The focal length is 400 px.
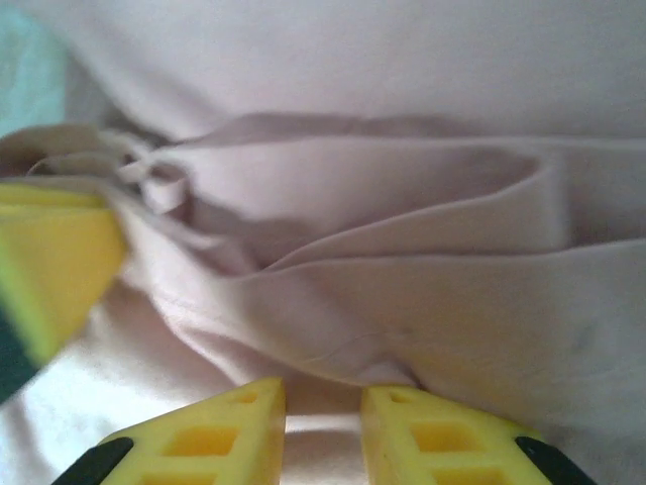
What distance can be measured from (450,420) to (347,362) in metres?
0.025

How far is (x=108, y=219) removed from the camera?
108 mm

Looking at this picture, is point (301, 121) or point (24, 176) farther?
point (24, 176)

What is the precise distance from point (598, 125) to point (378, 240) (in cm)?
4.6

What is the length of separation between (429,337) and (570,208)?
0.037 meters

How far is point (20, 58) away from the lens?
0.172 metres

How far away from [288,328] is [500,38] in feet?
0.246

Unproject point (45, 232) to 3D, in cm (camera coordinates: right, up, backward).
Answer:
(-6.2, 0.3, -8.8)

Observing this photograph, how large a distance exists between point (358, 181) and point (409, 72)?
0.088 feet

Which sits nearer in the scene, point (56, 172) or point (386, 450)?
point (386, 450)

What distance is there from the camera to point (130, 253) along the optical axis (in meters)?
0.114

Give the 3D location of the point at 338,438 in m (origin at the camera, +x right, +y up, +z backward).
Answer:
(0.004, -0.046, -0.095)

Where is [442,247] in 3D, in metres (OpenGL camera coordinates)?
(0.026, 0.000, -0.086)

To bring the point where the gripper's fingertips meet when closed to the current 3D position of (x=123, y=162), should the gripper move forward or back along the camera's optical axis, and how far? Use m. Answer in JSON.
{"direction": "forward", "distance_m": 0.026}

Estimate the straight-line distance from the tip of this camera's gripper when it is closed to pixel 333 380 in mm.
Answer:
7

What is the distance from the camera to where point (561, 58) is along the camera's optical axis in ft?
0.242

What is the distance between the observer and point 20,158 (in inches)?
5.39

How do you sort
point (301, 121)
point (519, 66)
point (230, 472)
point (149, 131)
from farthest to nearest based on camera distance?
point (149, 131) → point (301, 121) → point (519, 66) → point (230, 472)

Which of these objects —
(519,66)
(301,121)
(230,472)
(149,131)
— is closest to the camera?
(230,472)

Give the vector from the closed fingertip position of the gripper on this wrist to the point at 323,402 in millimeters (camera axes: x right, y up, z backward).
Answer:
(-1, -1, 1)

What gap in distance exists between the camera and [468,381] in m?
0.079

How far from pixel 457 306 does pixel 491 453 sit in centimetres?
3.1

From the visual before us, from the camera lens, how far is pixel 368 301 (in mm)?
87

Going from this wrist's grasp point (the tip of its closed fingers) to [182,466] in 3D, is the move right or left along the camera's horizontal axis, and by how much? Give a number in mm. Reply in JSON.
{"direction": "left", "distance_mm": 21}

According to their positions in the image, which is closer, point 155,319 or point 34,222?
point 34,222

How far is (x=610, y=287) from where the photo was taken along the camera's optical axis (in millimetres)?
71

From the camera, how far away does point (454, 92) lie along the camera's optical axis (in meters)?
0.084
